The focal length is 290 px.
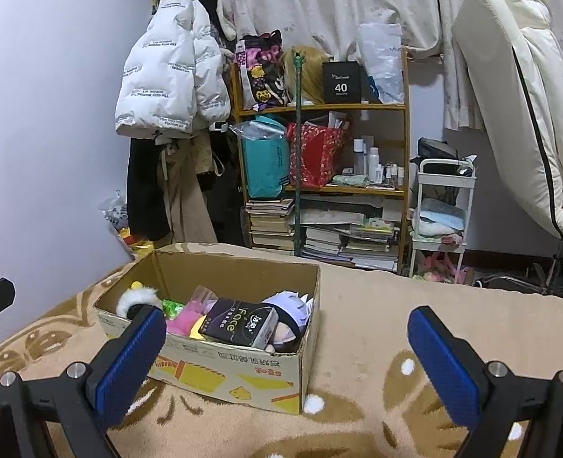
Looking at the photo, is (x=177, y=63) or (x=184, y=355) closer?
(x=184, y=355)

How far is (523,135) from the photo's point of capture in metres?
0.56

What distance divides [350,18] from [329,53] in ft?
0.62

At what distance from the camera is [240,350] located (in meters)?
0.23

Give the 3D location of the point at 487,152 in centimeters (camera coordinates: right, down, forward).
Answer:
(92.0, -33.9, 101.4)

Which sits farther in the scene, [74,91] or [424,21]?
[74,91]

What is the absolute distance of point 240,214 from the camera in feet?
4.32

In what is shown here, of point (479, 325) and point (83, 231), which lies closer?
point (479, 325)

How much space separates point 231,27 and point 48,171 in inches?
41.91

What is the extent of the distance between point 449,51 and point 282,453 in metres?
1.30

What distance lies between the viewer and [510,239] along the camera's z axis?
1096mm

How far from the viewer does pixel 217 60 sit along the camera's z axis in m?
0.98

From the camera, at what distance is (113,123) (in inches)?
45.41

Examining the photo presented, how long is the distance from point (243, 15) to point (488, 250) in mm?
1685

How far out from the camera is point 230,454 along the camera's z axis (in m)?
0.22

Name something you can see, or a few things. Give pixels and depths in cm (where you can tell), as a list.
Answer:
- white cart (442, 214): 92.2 cm
- black-and-white plush (139, 298): 32.6 cm
- folded cream mattress (536, 116)
- purple-haired doll (288, 312): 27.8 cm
- open cardboard box (242, 375): 24.8 cm

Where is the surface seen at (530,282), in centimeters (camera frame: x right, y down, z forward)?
(115.5, 25.6, 94.8)

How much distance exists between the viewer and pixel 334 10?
96.4 cm
